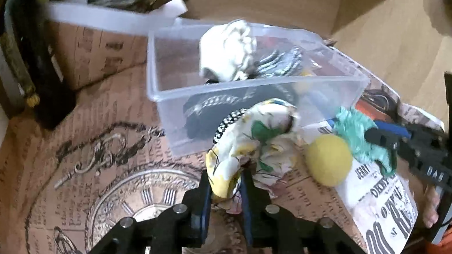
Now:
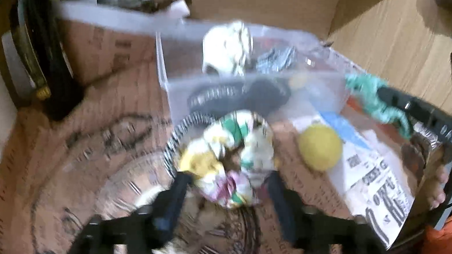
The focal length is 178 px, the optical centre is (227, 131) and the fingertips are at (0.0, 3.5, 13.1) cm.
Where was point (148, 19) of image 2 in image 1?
[141, 19]
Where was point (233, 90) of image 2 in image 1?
[234, 96]
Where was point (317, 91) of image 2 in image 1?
[323, 96]
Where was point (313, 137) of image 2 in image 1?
[321, 147]
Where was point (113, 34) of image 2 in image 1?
[104, 35]
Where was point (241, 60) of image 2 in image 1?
[242, 63]
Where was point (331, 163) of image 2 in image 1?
[340, 175]
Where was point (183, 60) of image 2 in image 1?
[180, 62]
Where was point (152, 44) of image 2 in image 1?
[144, 47]
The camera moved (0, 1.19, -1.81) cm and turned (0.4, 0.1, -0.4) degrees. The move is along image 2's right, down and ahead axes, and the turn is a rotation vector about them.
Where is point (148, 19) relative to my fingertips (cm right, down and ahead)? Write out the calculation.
Match in image 1: (141, 19)
Lens distortion: too large to triangulate
Depth by eye ≈ 18.3 cm
Right of the camera ≈ -10.5 cm
Down from the camera ≈ -14.8 cm
From the fingertips = (right, down, depth) - fingertips = (-10.5, -14.8, 18.3) - (0.0, 3.5, 13.1) = (-10.5, -18.3, 5.2) cm
Between the fingers? no
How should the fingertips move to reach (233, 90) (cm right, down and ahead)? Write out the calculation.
Match in image 1: (234, 96)
Lens distortion: too large to triangulate
Depth by eye ≈ 14.2 cm
Right of the camera = (x - centre x) * depth / focal length = (233 - 227) * 14.2 / 178 = 0.5 cm
Down from the camera = (y - centre y) * depth / focal length = (90 - 131) * 14.2 / 178 = -3.3 cm
From the fingertips = (right, down, depth) - fingertips = (0.5, -3.3, 14.2) - (0.0, 3.5, 13.1) = (0.5, -6.8, 1.1) cm
Between the fingers? no
